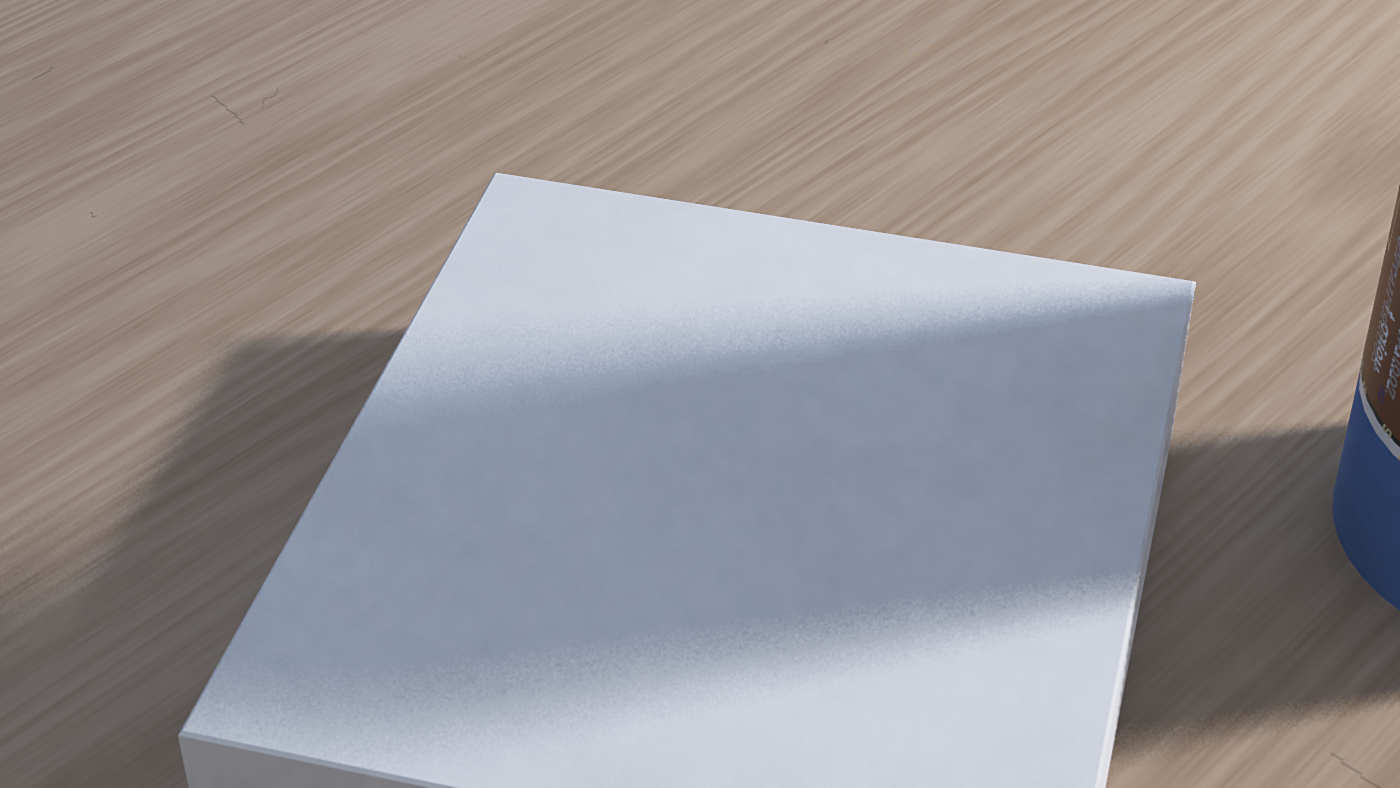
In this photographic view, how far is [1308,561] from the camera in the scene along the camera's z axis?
0.60 metres

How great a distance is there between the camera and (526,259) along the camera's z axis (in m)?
0.61

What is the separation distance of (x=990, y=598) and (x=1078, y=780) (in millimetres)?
51

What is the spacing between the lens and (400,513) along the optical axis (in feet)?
1.79

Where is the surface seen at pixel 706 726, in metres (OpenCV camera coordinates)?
(0.001, 0.066, 0.497)

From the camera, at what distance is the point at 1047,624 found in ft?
1.70

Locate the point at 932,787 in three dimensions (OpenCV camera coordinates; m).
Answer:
(0.045, 0.076, 0.485)

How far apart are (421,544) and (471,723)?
53 millimetres

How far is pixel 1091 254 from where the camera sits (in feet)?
2.28

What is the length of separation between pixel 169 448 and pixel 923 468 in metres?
0.20

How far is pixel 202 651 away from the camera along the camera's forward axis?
58.2 centimetres

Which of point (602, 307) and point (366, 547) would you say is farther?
point (602, 307)

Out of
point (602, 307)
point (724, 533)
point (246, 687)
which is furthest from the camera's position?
point (602, 307)

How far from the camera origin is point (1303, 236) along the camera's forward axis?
701 millimetres

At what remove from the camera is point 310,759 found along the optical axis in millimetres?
492

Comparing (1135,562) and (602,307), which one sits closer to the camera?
(1135,562)

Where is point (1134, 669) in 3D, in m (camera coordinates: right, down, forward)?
(0.099, 0.063, 0.576)

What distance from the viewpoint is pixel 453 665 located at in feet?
1.67

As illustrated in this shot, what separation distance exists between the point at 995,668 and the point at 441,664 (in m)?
0.11

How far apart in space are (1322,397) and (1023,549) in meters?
0.15

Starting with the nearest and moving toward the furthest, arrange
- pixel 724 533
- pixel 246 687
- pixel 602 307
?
1. pixel 246 687
2. pixel 724 533
3. pixel 602 307

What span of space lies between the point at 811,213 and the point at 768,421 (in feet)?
0.51
